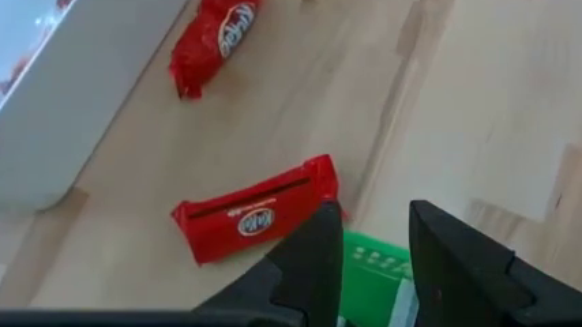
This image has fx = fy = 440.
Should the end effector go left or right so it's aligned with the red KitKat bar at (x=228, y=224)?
left
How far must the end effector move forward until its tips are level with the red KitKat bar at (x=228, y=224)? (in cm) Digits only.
10.0
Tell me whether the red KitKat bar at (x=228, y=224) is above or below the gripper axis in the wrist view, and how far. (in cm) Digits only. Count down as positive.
6.1
